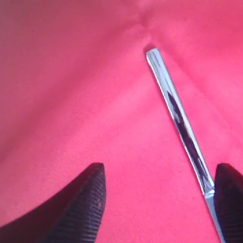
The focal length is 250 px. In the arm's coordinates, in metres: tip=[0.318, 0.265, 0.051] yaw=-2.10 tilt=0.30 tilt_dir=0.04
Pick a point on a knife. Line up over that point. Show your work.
Knife: at (180, 127)
Where the gripper would land: (170, 146)
Offset right in the picture ≈ 0.007 m
Offset up in the picture ≈ 0.014 m
Picture right, in the arm's axes = (cos(yaw), sin(yaw)) = (cos(-2.10), sin(-2.10)) = (-0.505, -0.863)
Picture up, in the arm's axes = (-sin(yaw), cos(yaw)) = (0.863, -0.505)
Move = offset right · picture right + offset up · picture up = 0.007 · (-0.505, -0.863) + 0.014 · (0.863, -0.505) = (0.009, -0.013) m
Goal = tip + move = (0.318, 0.265) + (0.009, -0.013) = (0.327, 0.252) m
Distance to move = √(0.009² + (-0.013)²) = 0.016 m
Already lined up (within 0.02 m)? 0.016 < 0.02, so yes
